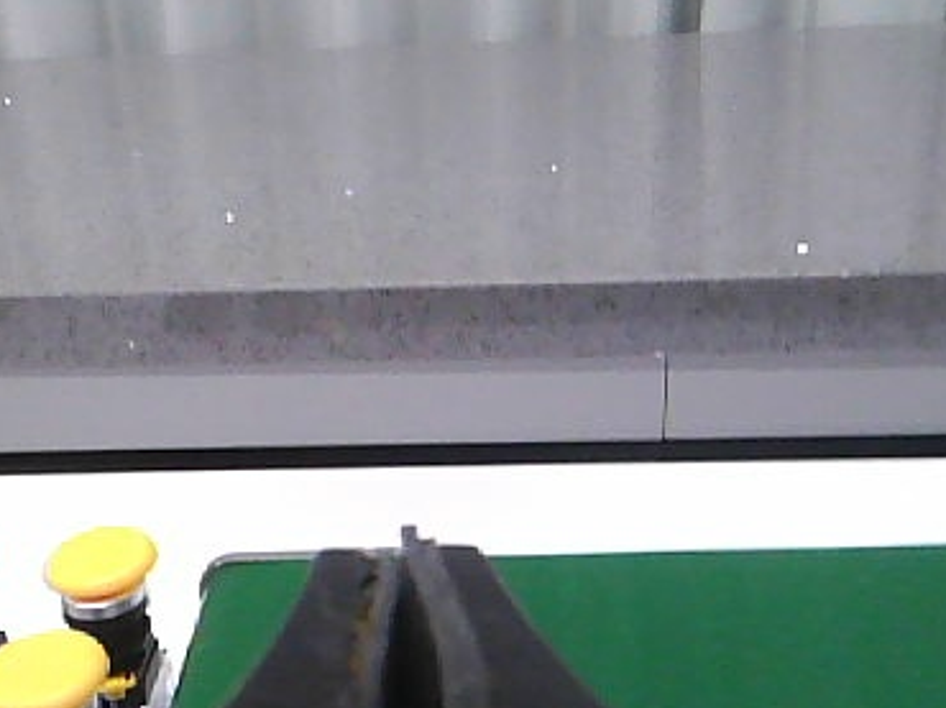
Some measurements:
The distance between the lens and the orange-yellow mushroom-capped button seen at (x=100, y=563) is 17 inches.
